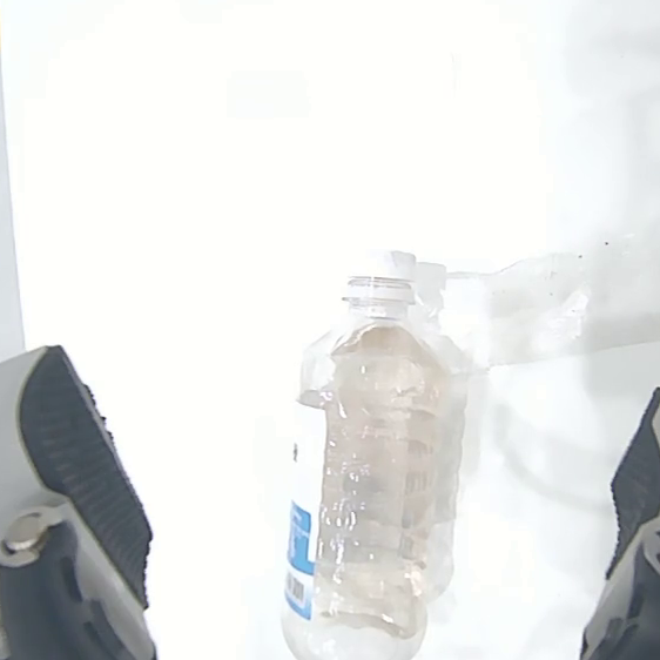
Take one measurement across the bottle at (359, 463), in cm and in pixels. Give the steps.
Actual span ≈ 6.4 cm
Edges: (294, 458), (432, 470)
Span in the image = √((432 - 294)² + (470 - 458)²) = 139 px
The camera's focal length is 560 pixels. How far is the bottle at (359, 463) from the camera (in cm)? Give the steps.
Depth = focal length × actual span / span in the image = 560 × 6.4 / 139 = 25.8 cm
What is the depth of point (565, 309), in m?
0.250
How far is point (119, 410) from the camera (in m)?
0.331
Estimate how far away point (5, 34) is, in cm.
33.4
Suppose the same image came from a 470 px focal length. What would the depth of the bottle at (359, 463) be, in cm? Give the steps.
Depth = focal length × actual span / span in the image = 470 × 6.4 / 139 = 21.6 cm
